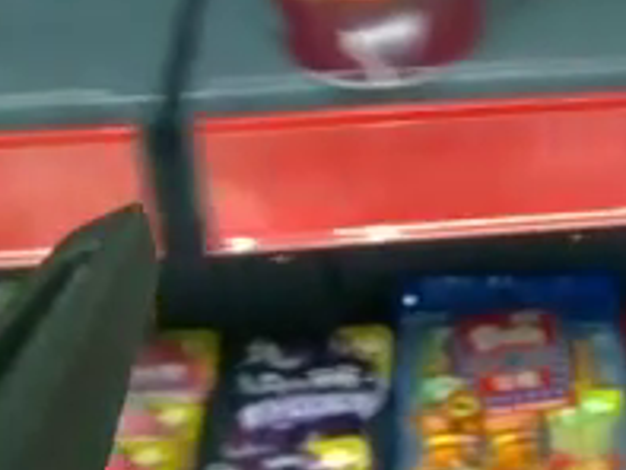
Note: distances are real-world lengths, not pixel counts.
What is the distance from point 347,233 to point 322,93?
0.134 ft

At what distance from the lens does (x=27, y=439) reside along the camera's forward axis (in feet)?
0.31

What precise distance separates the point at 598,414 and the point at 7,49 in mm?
451

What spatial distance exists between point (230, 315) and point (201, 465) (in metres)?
0.12

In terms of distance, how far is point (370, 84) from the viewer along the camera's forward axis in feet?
1.00

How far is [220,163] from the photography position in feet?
1.02

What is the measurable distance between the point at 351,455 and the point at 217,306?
0.17 meters

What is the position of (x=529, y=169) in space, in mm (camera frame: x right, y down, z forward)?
(63, -19, 300)

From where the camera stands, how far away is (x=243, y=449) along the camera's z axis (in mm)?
699

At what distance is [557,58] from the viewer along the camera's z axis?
308 mm

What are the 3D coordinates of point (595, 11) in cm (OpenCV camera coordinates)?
(8.9, -7.1, 32.6)

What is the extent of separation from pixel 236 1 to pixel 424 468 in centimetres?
37.6

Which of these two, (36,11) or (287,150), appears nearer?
(287,150)

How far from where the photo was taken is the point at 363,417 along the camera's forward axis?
0.70 metres

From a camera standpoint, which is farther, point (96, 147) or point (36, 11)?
point (36, 11)

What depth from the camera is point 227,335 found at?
2.533ft

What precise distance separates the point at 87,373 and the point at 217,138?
0.663 feet

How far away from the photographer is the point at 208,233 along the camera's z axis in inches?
12.59

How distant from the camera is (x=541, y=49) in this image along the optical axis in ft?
1.03

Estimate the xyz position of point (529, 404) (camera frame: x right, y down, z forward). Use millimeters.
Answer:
(141, 111, 666)
